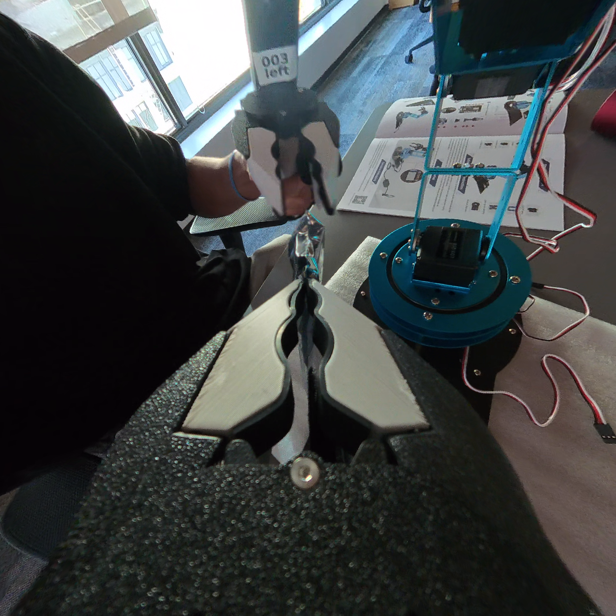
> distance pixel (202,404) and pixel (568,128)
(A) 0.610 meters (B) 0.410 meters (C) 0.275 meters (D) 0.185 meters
(A) 0.610 meters
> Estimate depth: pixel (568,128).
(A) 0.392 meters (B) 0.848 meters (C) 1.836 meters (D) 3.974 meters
(A) 0.392 meters
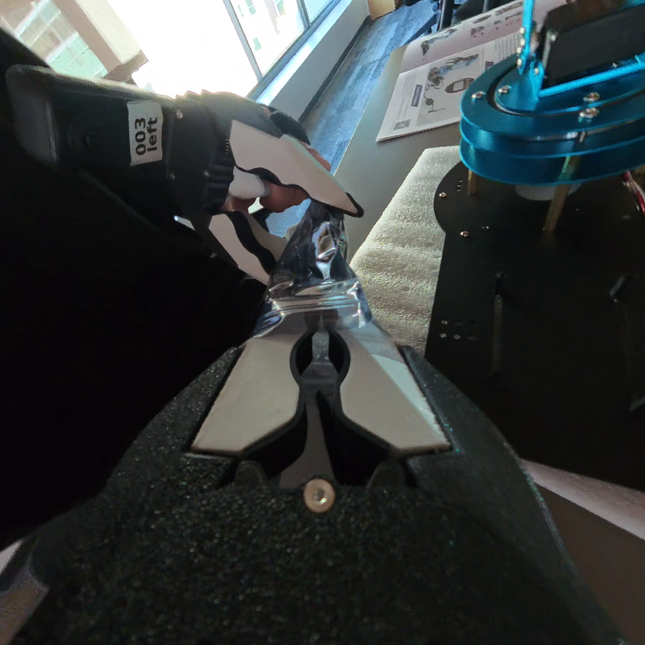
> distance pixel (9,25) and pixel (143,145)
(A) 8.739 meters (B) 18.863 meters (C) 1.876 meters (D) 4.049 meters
(C) 1.876 meters
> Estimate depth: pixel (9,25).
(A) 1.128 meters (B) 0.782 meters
(A) 1.128 meters
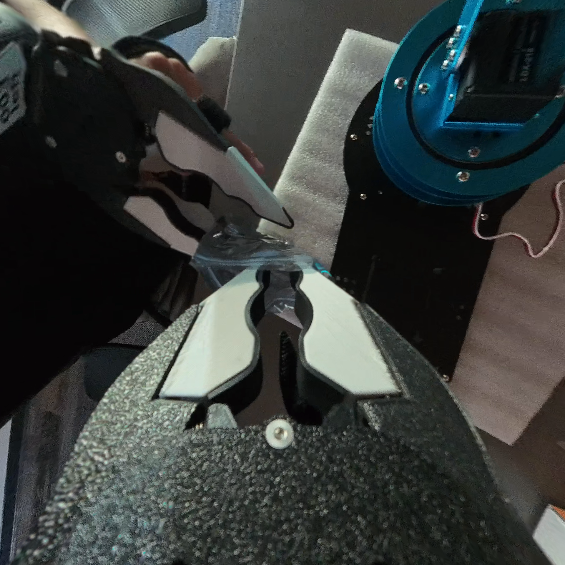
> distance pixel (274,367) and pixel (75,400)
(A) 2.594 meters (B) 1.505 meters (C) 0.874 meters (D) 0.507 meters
(B) 1.505 meters
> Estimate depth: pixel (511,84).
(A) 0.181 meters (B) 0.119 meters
(B) 0.119 meters
